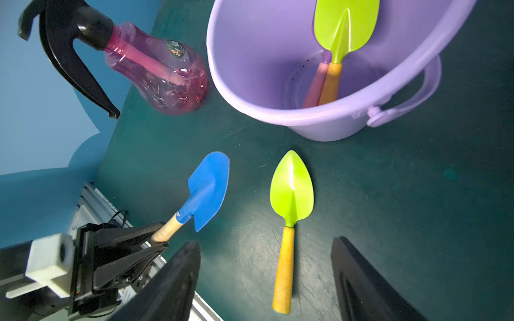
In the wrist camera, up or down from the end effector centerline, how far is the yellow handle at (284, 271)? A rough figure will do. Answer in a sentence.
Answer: In the wrist view, the vertical jog that puts the tool tip in line with the yellow handle at (284, 271) is 7 inches down.
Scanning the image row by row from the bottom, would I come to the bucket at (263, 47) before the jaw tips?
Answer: No.
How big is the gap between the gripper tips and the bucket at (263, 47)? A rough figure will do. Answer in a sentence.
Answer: From the fingertips, the distance to the bucket at (263, 47) comes to 10 inches.
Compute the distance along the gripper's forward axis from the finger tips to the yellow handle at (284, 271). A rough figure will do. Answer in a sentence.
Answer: The forward distance from the fingertips along the tool axis to the yellow handle at (284, 271) is 4 inches.
